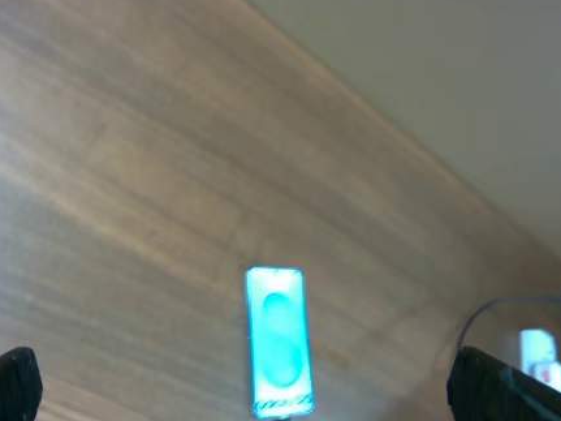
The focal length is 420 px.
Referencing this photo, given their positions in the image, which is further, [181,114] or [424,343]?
[424,343]

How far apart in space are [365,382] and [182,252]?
9.96 inches

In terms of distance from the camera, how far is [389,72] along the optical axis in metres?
0.600

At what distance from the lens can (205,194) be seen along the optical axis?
433 millimetres

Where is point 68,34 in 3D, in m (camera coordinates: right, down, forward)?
(-0.209, -0.173, 0.401)

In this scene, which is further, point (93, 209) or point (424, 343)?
point (424, 343)

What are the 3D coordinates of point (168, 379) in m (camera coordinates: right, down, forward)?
(-0.097, 0.146, 0.353)

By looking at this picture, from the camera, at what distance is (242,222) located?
44.9 cm

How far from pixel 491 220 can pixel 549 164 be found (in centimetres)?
12.4

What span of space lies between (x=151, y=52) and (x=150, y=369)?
324mm

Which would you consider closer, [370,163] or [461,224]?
[370,163]

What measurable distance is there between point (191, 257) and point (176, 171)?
0.294ft

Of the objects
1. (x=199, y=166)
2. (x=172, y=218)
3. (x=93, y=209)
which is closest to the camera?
(x=93, y=209)

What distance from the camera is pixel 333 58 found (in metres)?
0.604

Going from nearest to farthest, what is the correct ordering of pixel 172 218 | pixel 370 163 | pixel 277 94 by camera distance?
pixel 172 218 → pixel 277 94 → pixel 370 163

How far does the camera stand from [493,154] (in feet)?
2.210

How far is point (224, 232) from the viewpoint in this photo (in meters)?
0.432

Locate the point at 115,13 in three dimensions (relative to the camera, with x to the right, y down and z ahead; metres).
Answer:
(-0.177, -0.210, 0.441)

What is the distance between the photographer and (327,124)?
57.7 cm

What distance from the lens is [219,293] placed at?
16.01 inches

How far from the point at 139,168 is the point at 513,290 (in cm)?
62.2

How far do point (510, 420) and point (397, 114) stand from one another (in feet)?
2.036

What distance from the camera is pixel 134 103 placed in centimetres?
42.0
